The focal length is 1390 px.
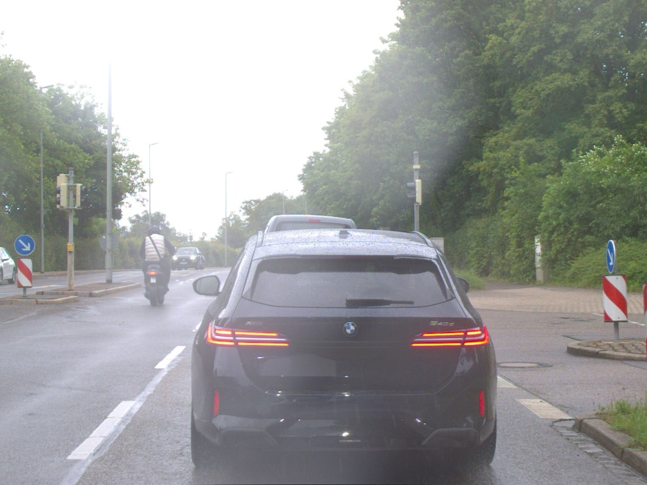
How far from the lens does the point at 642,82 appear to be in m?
45.5

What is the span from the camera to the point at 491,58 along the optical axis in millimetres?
52218

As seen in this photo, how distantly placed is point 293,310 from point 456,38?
5215 cm

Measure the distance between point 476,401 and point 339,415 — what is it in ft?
2.46

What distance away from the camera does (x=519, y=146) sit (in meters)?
48.6

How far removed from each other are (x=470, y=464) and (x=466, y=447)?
104 mm

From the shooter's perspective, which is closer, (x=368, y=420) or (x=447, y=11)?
(x=368, y=420)

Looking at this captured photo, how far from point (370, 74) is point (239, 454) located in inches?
2579

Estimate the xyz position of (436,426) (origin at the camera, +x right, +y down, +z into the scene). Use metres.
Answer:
(0.61, 0.99, 7.51)

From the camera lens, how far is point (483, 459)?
758 cm

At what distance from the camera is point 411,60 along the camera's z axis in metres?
58.1

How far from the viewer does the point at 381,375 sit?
7541 mm

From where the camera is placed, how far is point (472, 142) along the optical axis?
5657 cm

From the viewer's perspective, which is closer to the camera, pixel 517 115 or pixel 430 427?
pixel 430 427

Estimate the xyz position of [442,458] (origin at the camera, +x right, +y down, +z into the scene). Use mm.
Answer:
(648, 1171, 7581)

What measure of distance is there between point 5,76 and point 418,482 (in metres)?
64.1

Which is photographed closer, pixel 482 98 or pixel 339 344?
pixel 339 344

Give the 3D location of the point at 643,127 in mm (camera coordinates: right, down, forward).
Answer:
(10539, -3775, 45780)

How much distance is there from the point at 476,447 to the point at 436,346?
582 millimetres

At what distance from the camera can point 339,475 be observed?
746 centimetres

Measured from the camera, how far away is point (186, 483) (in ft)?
24.4
